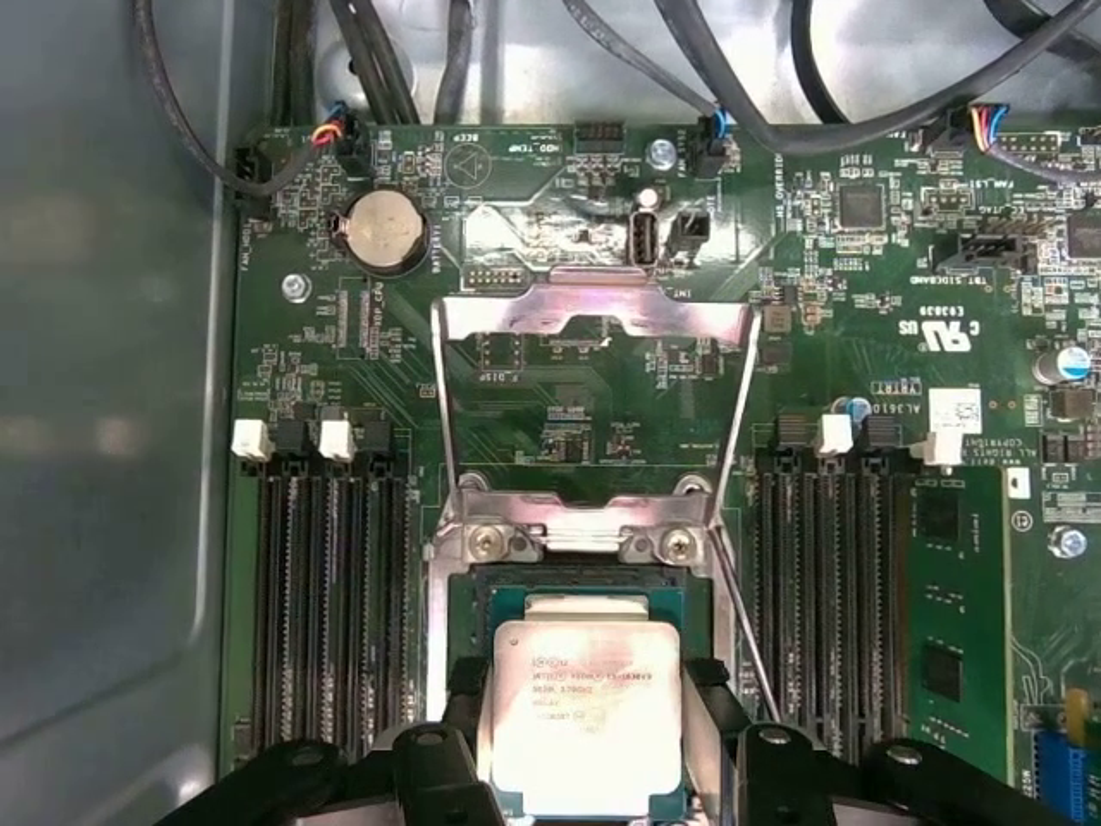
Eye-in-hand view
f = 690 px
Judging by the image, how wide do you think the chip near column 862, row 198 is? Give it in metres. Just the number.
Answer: 0.011
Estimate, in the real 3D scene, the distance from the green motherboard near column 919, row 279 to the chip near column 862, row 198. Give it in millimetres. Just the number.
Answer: 25
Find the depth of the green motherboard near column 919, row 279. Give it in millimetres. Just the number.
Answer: 173
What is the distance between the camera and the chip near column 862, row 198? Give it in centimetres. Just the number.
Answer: 17.5
